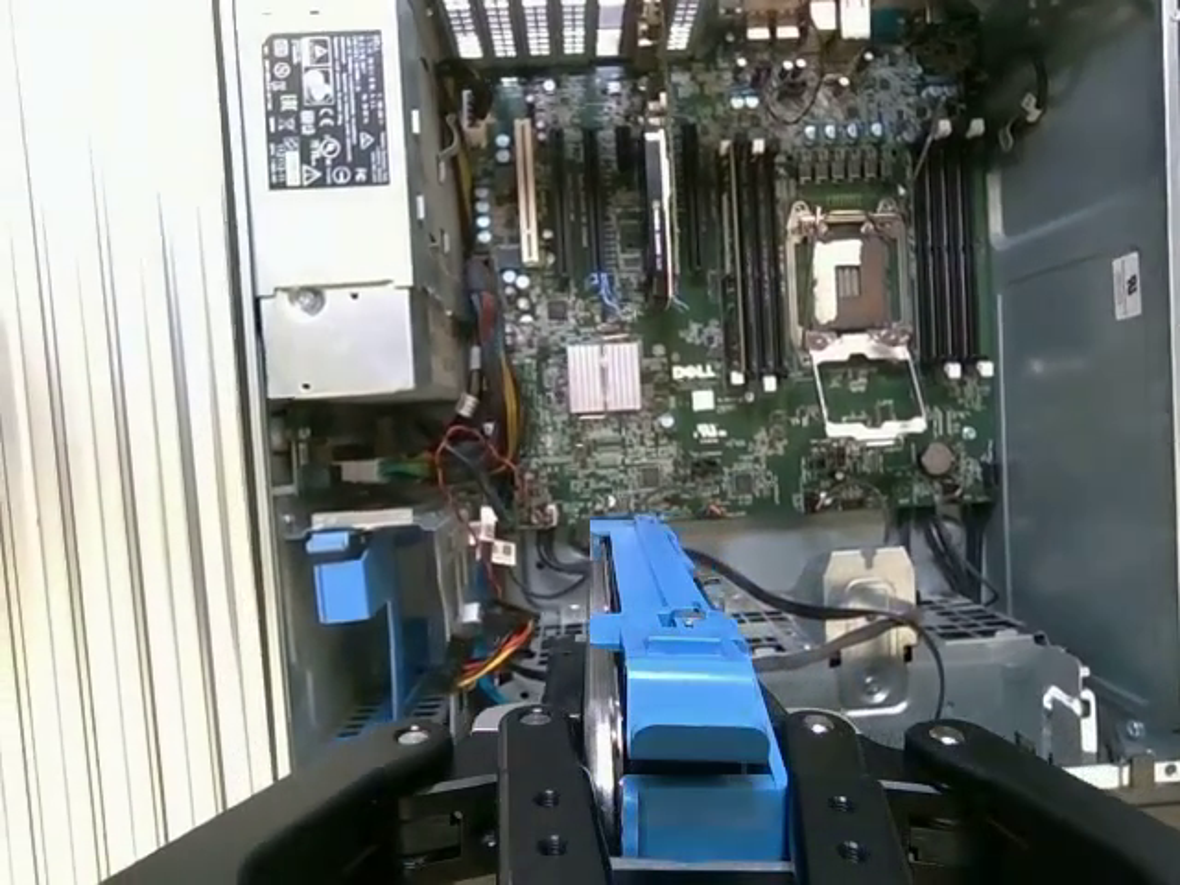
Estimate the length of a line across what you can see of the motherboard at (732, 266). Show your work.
Real size: about 29.1 cm
Endpoints: (717, 50), (751, 513)
Size in the image = sqrt((751 - 717)^2 + (513 - 50)^2) = 464 px
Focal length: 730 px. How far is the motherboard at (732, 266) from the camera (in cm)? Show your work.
Distance from the camera = focal length * real size / size in the image = 730 * 29.1 / 464 = 45.8 cm
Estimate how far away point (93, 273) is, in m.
0.469
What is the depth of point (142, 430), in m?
0.475
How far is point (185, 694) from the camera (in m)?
0.478
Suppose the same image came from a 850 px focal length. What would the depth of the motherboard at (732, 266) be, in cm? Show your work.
Distance from the camera = focal length * real size / size in the image = 850 * 29.1 / 464 = 53.3 cm
